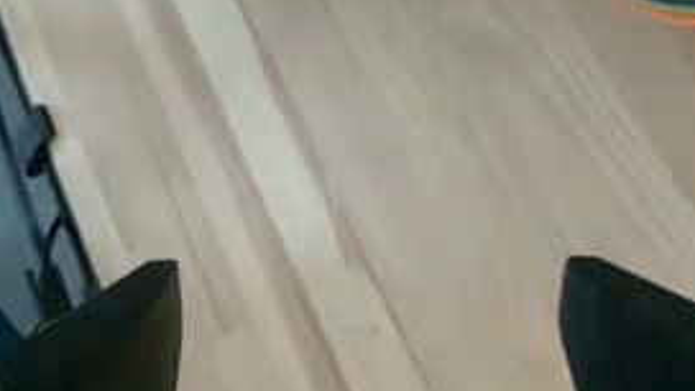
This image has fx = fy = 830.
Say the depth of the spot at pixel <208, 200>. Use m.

approx. 0.461 m

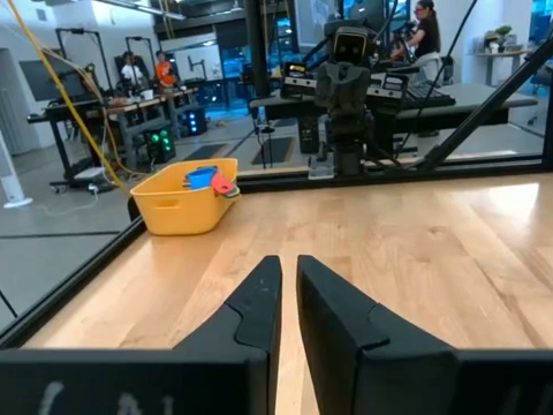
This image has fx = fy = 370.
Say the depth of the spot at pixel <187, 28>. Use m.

approx. 5.184 m

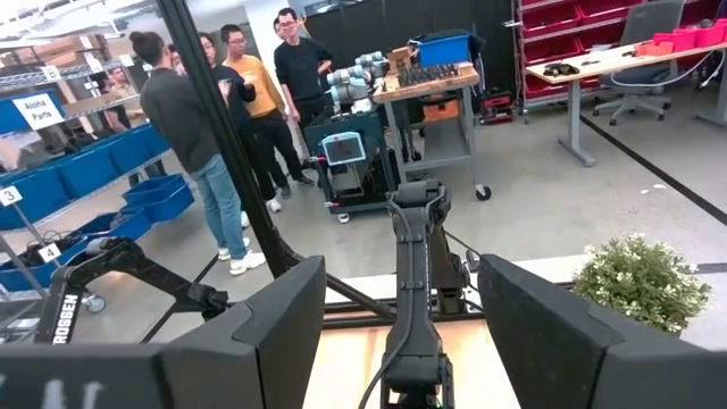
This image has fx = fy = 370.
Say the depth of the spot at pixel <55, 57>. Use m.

approx. 2.835 m

